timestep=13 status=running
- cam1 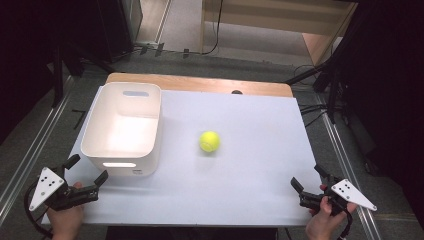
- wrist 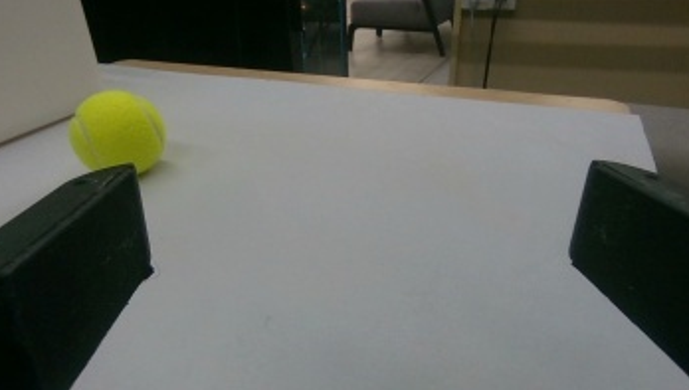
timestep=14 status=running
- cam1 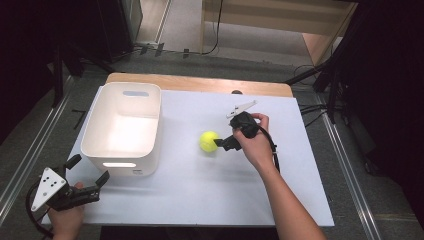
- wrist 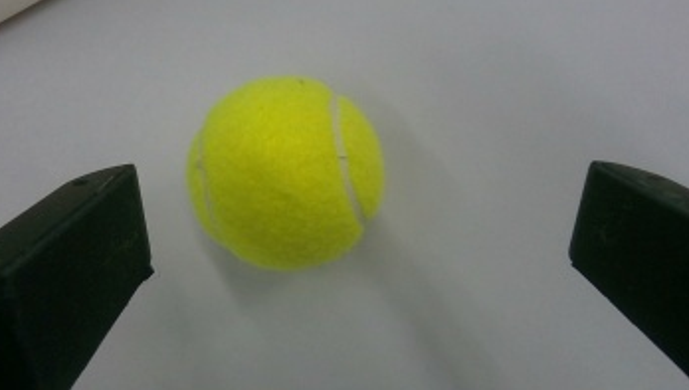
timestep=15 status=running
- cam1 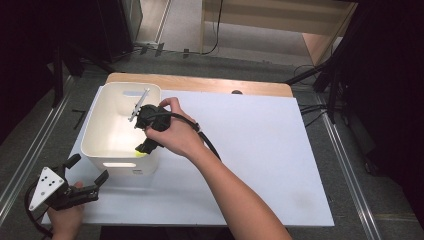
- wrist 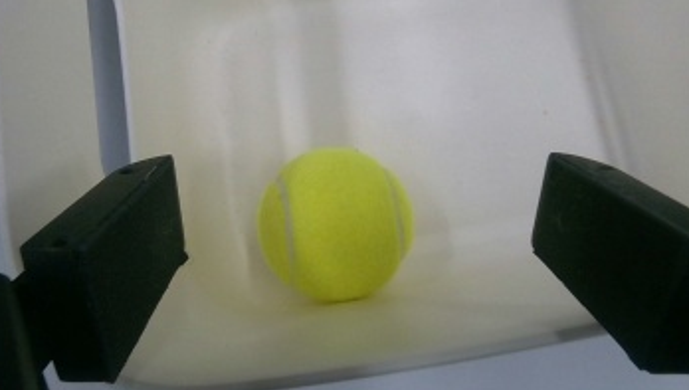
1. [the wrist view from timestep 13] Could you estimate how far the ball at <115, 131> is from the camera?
Approximately 297 millimetres.
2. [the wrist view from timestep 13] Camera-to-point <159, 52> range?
Estimated at 1287 millimetres.
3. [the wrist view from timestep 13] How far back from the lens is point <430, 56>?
Depth: 3278 millimetres.
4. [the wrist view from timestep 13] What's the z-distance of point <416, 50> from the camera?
It's roughly 3480 millimetres from the lens.
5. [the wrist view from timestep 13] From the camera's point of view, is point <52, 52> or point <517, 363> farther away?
Farther: point <52, 52>
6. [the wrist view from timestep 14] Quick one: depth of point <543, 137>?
Close to 195 millimetres.
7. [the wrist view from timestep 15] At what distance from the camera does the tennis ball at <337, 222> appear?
The camera is 170 millimetres from the tennis ball at <337, 222>.
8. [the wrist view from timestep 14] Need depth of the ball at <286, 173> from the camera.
About 126 millimetres.
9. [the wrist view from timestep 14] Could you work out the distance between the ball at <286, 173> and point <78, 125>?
Straight line: 134 millimetres.
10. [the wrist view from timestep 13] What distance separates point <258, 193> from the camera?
Roughly 307 millimetres.
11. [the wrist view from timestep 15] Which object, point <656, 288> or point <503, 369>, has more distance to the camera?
Point <503, 369> is further.
